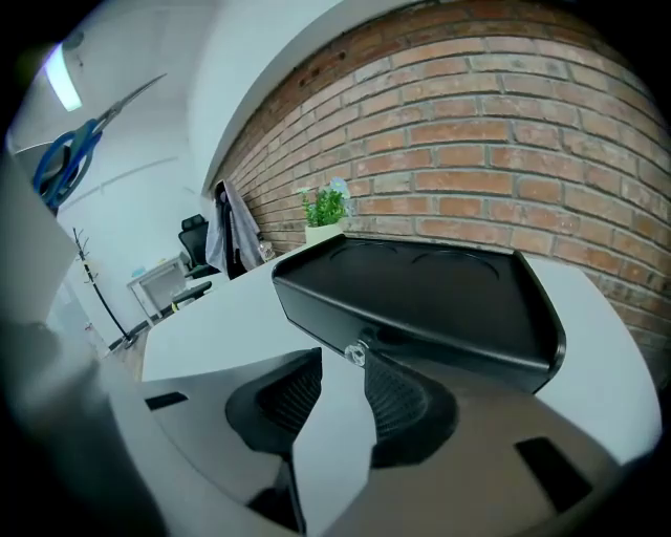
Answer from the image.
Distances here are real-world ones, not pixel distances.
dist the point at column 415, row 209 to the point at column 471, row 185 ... 15.7 cm.
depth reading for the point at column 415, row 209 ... 39.9 cm.
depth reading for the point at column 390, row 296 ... 12.1 cm.
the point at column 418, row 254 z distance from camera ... 16.3 cm.
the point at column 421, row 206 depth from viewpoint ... 38.4 cm.
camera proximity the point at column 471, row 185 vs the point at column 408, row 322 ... The point at column 408, row 322.
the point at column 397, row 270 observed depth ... 14.2 cm.
